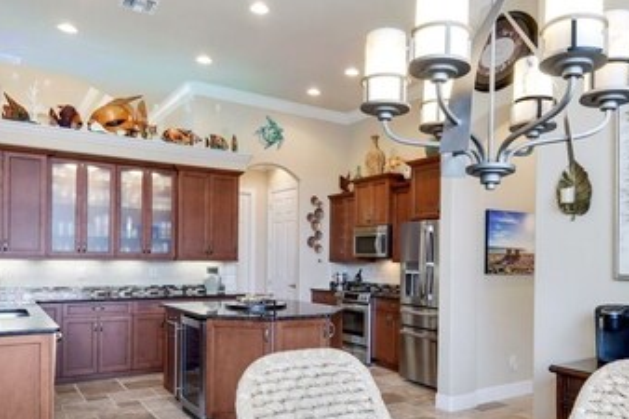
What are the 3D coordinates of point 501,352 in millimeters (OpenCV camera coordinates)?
(1907, 1462, 5074)

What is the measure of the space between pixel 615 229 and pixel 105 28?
494 cm

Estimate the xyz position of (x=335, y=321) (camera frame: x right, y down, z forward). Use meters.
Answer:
(0.25, 1.28, 5.82)

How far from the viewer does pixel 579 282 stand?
299cm

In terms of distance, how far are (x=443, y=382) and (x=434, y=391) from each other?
25.3 inches

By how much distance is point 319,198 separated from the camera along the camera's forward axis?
7761 mm

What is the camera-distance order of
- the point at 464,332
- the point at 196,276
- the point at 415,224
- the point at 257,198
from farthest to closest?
the point at 257,198 → the point at 196,276 → the point at 415,224 → the point at 464,332

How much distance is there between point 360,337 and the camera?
6.63m

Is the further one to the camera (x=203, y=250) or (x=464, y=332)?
(x=203, y=250)

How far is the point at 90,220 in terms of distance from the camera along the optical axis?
6.25 meters

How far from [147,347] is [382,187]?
3425mm

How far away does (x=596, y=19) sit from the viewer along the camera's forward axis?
137cm

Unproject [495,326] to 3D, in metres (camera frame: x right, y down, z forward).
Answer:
(1.83, 1.19, 5.05)

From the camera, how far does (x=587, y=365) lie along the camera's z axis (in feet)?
8.50

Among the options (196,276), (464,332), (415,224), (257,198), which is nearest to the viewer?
(464,332)

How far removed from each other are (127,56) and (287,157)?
93.3 inches

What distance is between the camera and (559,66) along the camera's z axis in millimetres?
1418

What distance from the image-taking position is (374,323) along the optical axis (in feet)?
21.3

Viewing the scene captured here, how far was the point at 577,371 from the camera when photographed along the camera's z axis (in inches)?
97.0

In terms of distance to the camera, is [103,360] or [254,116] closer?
[103,360]

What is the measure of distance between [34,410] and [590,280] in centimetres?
351

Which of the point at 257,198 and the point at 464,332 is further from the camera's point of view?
the point at 257,198

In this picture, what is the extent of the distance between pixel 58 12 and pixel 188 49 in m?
1.24
